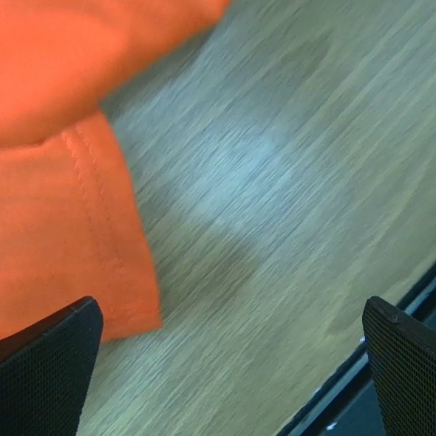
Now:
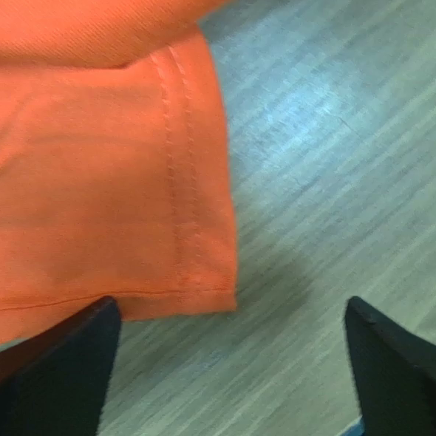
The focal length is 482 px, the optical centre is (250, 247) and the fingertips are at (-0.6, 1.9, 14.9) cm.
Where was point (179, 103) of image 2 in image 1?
[88, 166]
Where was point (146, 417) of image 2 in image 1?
[98, 435]
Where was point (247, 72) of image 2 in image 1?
[149, 136]
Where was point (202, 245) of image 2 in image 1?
[126, 278]
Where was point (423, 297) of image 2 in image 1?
[327, 304]
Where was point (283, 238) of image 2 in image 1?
[198, 264]
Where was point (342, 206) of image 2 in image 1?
[244, 235]
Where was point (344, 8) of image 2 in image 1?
[221, 81]
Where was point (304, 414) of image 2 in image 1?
[239, 420]
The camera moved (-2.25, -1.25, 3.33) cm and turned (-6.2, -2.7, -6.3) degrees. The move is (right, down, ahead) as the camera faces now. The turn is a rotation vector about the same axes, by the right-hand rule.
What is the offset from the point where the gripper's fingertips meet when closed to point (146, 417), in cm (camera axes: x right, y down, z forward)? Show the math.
In image 1: (98, 435)
Lens distortion: small
Corrected for the turn = (98, 435) rotated by (6.2, 2.7, 6.3) degrees = (111, 360)
Shift in y = 360 - 417 = -57 px
Pixels from centre = 360 - 247 = 113 px
Depth = (focal length · move down - pixels from centre · move ahead) / shift = (482 · (-1.25) - 113 · 3.33) / (-57) = (-602.5 - 376.29) / (-57) = -978.79 / (-57) = 17.2 cm
Right of the camera = (x - centre x) · depth / focal length = (146 - 250) · 17.2 / 482 = -3.7 cm
Down from the camera = (y - centre y) · depth / focal length = (417 - 247) · 17.2 / 482 = 6.1 cm
From the fingertips = (right, down, depth) - fingertips = (-3.7, 6.1, 17.2) - (-0.6, 1.9, 14.9) = (-3.1, 4.2, 2.3) cm
Between the fingers? no
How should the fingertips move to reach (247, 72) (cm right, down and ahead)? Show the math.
In image 1: (149, 136)
Lens distortion: small
Corrected for the turn = (149, 136) rotated by (6.2, 2.7, 6.3) degrees = (186, 71)
Shift in x = 186 - 247 = -61 px
Pixels from centre = 186 - 250 = -64 px
Depth = (focal length · move right - pixels from centre · move ahead) / shift = (482 · (-2.25) - (-64) · 3.33) / (-61) = (-1084.5 - (-213.12)) / (-61) = -871.38 / (-61) = 14.3 cm
Right of the camera = (x - centre x) · depth / focal length = (247 - 250) · 14.3 / 482 = -0.1 cm
Down from the camera = (y - centre y) · depth / focal length = (72 - 247) · 14.3 / 482 = -5.2 cm
From the fingertips = (right, down, depth) - fingertips = (-0.1, -5.2, 14.3) - (-0.6, 1.9, 14.9) = (0.5, -7.1, -0.6) cm
Between the fingers? no
